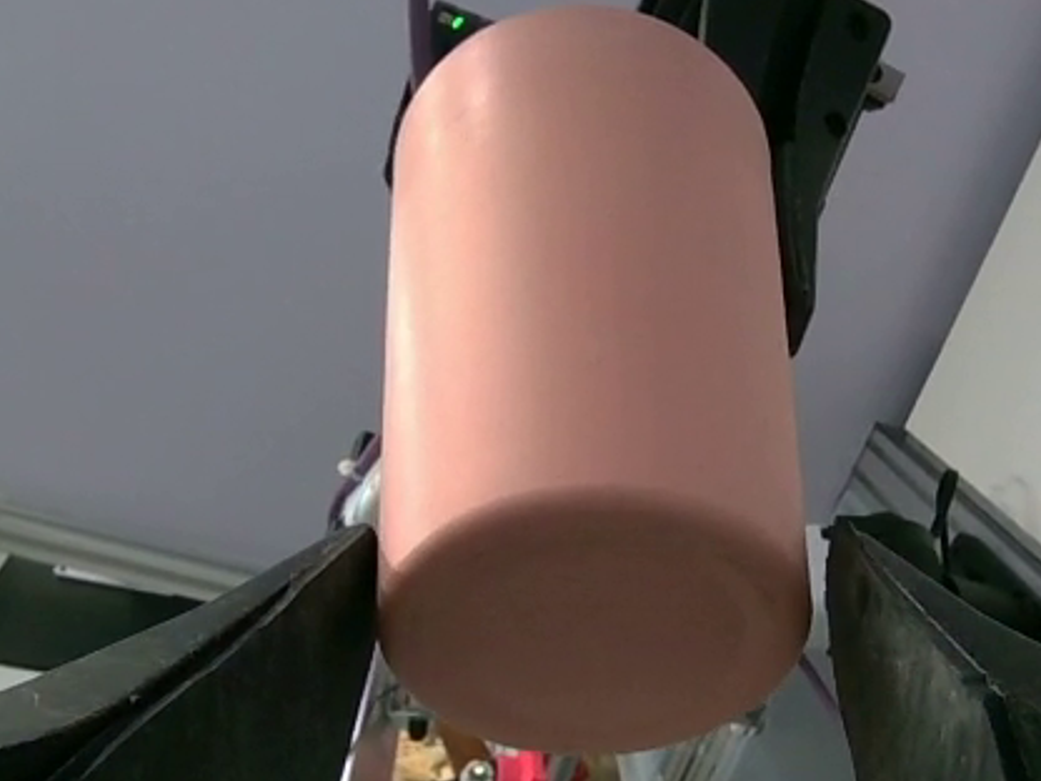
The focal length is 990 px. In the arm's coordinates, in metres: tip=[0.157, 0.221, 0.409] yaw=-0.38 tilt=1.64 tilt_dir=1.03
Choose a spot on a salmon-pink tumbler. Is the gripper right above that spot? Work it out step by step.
Salmon-pink tumbler: pixel (596, 592)
Where the gripper would land: (599, 547)
Error right in the image ≈ 0.009 m
Error up in the image ≈ -0.017 m
Image right, in the arm's axes = (cos(yaw), sin(yaw)) = (cos(-0.38), sin(-0.38)) = (0.929, -0.371)
Image up, in the arm's axes = (-sin(yaw), cos(yaw)) = (0.371, 0.929)
Move = error right * image right + error up * image up = 0.009 * (0.929, -0.371) + (-0.017) * (0.371, 0.929) = (0.002, -0.019) m
Goal = tip + move = (0.157, 0.221) + (0.002, -0.019) = (0.159, 0.202) m
Distance to move = sqrt(0.002^2 + (-0.019)^2) = 0.019 m
Lined up (within 0.02 m)? 0.019 < 0.02, so yes
